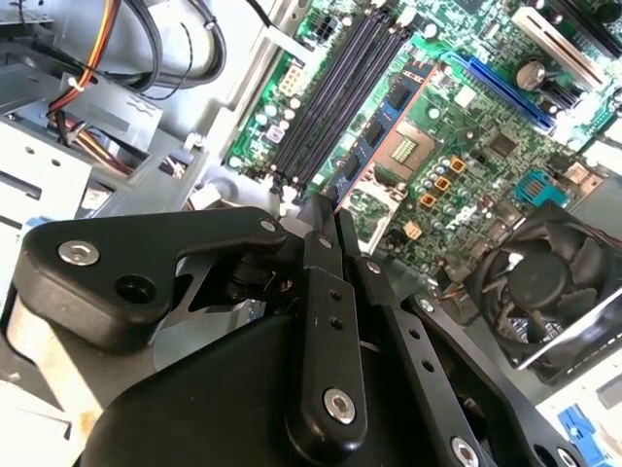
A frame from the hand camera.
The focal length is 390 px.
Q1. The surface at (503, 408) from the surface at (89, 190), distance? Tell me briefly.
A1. Just about 214 millimetres.

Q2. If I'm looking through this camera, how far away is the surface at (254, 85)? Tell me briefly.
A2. 290 millimetres or so.

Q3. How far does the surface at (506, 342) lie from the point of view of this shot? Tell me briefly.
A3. About 257 millimetres.

